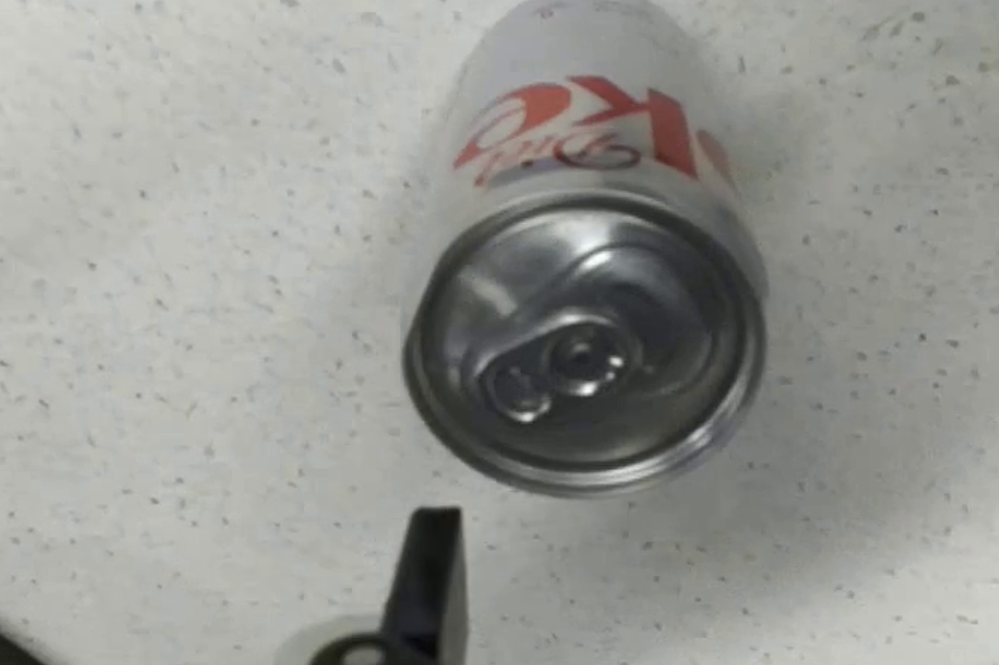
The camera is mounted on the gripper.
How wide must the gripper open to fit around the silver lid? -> 2.0 inches.
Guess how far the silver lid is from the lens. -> 6.3 inches.
